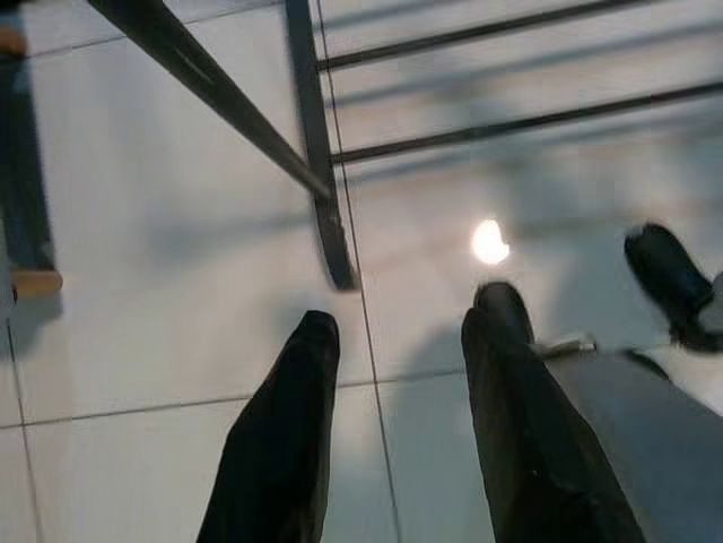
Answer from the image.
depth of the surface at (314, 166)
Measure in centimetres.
58.4 centimetres
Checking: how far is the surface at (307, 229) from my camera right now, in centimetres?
60.2 centimetres
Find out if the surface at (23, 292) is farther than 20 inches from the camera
yes
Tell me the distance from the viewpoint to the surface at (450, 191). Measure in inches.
23.0 inches
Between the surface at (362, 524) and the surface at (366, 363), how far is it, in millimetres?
213 millimetres
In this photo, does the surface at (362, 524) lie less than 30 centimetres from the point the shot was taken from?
no
